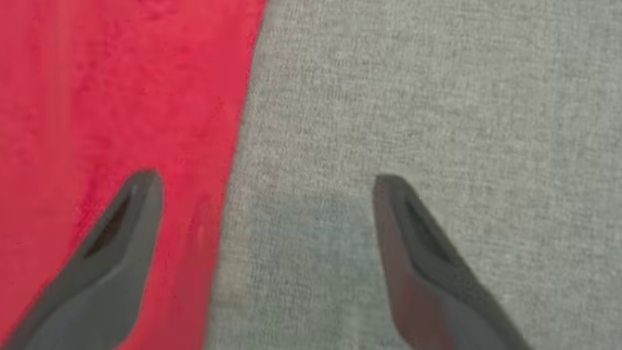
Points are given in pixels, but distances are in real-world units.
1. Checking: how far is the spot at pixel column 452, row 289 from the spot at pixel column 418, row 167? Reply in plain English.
About 101 mm apart.
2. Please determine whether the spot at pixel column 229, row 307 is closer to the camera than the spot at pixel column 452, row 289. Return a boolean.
false
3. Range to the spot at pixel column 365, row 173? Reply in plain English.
I'd say 178 mm.
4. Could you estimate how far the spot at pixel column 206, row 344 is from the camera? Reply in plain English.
Close to 169 mm.
